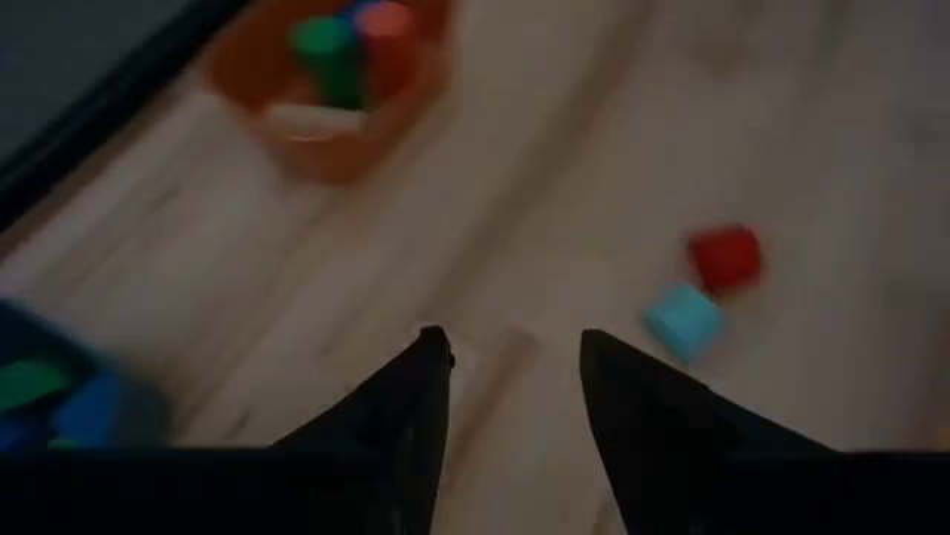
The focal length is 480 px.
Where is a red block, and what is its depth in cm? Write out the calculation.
Pixel: (723, 247)
Edges: (697, 269), (759, 244)
Apparent span = sqrt((759 - 697)**2 + (269 - 244)**2) = 67 px
Actual span ~ 3.7 cm
Distance = focal length * actual span / apparent span = 480 * 3.7 / 67 = 26.5 cm
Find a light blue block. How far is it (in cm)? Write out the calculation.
Pixel: (685, 318)
Edges: (664, 298), (709, 344)
Apparent span = sqrt((709 - 664)**2 + (344 - 298)**2) = 64 px
Actual span ~ 3.5 cm
Distance = focal length * actual span / apparent span = 480 * 3.5 / 64 = 26.2 cm
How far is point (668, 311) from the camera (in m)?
0.267
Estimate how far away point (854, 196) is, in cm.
31.5
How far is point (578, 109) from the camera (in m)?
0.339
